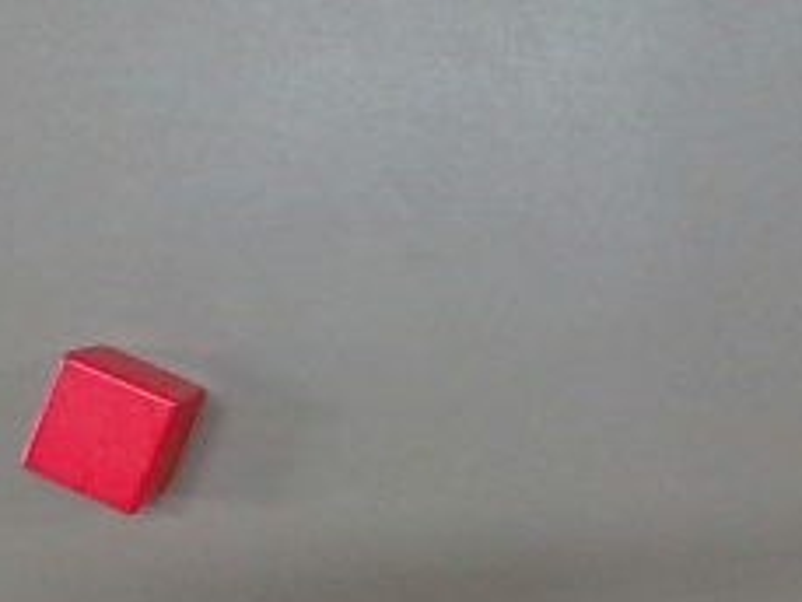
The width of the red block located at 117,414 is 54 mm.
